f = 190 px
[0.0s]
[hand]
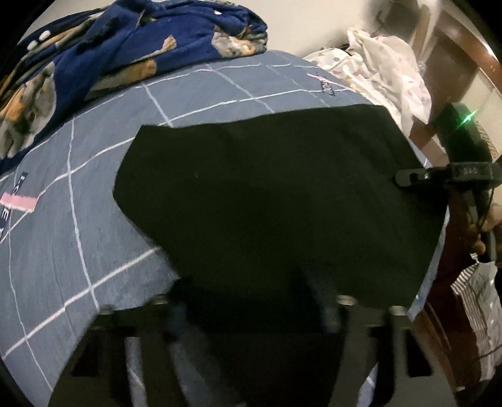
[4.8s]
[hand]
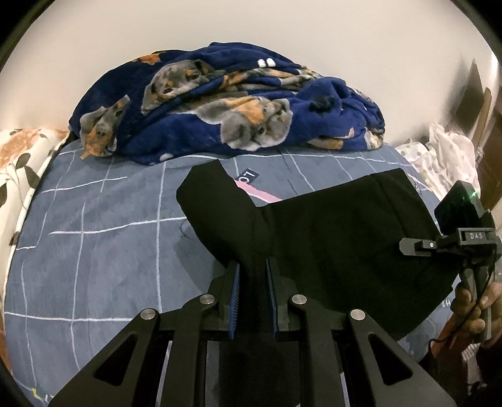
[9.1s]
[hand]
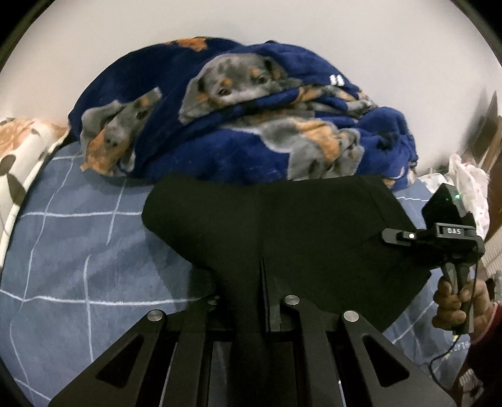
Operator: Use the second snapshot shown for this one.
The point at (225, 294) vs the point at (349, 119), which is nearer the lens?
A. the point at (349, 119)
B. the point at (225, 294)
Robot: B.
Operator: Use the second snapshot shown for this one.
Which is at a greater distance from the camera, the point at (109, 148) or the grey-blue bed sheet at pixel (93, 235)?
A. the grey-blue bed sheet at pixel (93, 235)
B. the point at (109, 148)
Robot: B.
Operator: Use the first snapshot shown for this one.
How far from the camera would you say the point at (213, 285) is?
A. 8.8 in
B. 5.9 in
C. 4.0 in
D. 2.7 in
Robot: C.
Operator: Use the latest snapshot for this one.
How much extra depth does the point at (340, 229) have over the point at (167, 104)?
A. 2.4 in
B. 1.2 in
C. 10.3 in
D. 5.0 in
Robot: B.
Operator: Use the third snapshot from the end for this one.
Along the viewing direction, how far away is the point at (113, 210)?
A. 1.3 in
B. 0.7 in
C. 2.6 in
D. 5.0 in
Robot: D.
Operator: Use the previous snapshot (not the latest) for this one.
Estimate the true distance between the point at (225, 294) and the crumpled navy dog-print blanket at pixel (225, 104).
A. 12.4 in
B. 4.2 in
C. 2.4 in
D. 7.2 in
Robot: A.
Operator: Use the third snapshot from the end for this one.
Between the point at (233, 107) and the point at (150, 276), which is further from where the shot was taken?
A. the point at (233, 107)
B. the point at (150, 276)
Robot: A.
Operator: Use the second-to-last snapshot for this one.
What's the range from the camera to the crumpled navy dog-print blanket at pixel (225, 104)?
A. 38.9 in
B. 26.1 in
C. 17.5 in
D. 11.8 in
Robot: D.
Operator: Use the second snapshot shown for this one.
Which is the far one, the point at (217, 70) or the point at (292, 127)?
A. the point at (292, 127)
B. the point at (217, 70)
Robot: A.
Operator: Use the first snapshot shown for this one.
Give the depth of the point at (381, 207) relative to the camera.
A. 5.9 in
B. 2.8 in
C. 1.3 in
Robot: A.
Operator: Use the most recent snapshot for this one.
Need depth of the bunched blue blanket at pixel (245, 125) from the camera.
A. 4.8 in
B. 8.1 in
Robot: B.
